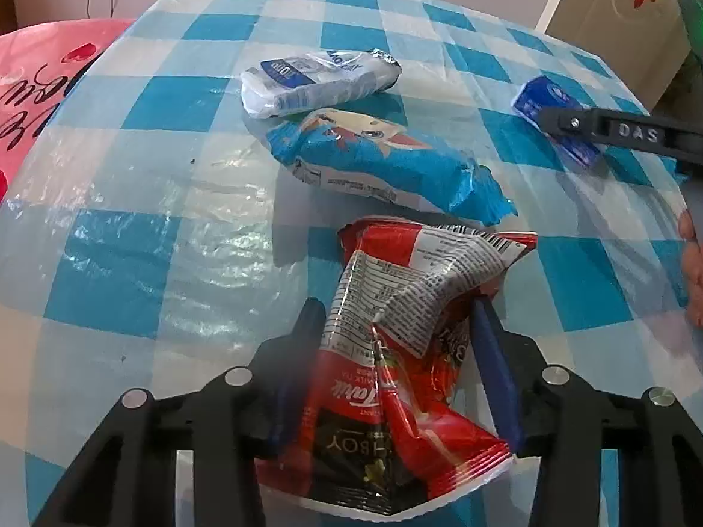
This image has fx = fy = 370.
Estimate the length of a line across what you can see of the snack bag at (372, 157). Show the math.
True size ≈ 9.7 cm
Opposite edges: (268, 133), (500, 188)
Size in the image = √((500 − 268)² + (188 − 133)²) = 238 px
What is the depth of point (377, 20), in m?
0.322
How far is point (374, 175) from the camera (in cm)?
14.1
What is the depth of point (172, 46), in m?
0.220
